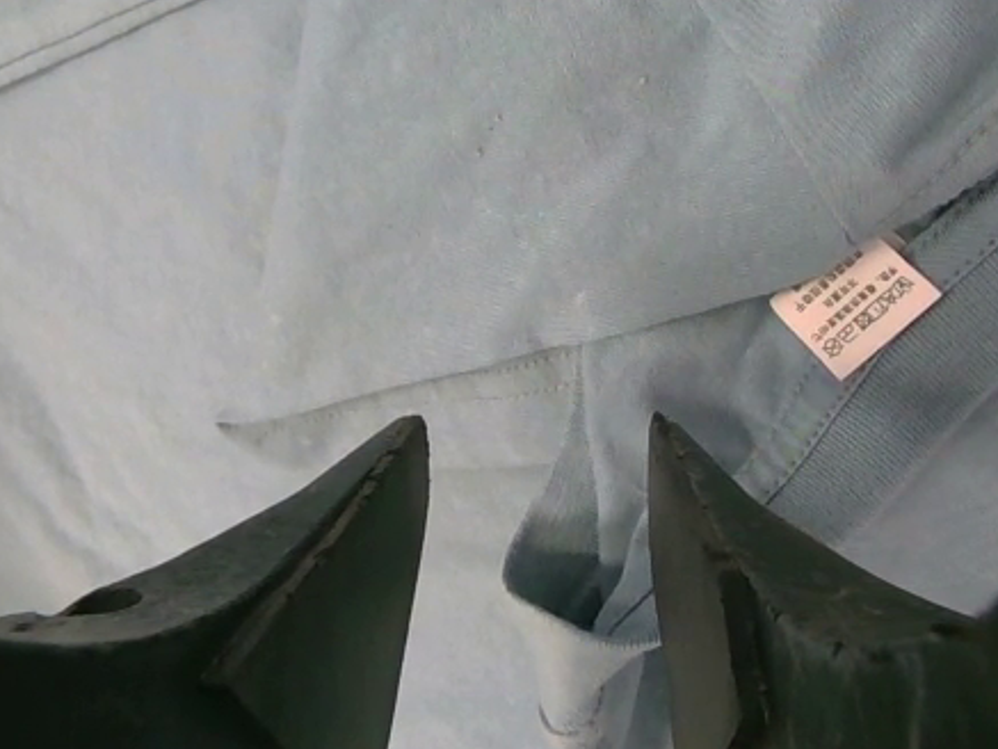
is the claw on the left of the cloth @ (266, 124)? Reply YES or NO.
NO.
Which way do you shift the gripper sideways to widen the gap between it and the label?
left
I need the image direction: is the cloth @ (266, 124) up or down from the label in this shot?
up
